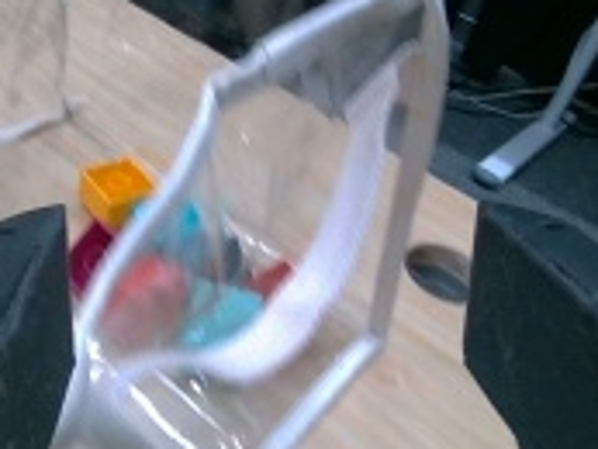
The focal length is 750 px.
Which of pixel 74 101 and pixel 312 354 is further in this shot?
pixel 74 101

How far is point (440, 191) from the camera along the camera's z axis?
0.512 meters

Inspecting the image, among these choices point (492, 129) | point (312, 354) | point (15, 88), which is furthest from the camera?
point (492, 129)

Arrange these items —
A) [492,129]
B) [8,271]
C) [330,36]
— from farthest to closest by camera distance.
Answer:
[492,129] > [330,36] > [8,271]

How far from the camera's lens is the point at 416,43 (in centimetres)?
24.8

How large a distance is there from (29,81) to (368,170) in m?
0.259

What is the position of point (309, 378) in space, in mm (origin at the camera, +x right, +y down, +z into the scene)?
(4, 72, 357)

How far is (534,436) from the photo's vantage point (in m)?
0.089

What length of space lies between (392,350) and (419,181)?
4.64 inches

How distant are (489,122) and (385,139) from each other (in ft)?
6.142

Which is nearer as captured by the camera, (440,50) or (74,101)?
(440,50)

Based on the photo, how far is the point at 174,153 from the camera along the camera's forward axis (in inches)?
18.35

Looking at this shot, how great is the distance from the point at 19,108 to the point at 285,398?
0.235 m

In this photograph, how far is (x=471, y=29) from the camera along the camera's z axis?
86.45 inches

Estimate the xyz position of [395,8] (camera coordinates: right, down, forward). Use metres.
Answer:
(0.028, -0.064, 0.225)

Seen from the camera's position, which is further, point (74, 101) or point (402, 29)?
point (74, 101)

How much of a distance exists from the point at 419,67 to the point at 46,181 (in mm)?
242

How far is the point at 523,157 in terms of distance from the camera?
1.886 meters

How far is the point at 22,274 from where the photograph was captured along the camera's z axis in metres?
0.079

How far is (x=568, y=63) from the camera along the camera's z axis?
75.88 inches

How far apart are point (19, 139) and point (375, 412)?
0.256 meters

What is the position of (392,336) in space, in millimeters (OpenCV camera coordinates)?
(46, 57, 396)

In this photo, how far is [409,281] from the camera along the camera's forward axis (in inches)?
17.07
